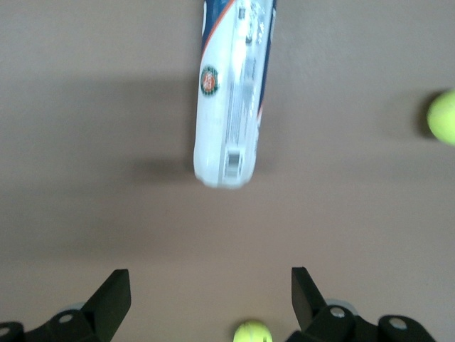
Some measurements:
**Where along the depth axis is the tennis ball at (441, 112), counting from the camera, in centimeters? Return JSON.**
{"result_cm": 32.0}

**Determine, in the wrist camera frame, whether the TCP must shift up or down to point straight at the tennis ball at (441, 112). Return JSON.**
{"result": "up"}

**How far apart sideways are the gripper tips and the tennis ball at (441, 112), and in what direction, in centimeters? Return JSON. Count right as positive.**
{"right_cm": 26.2}

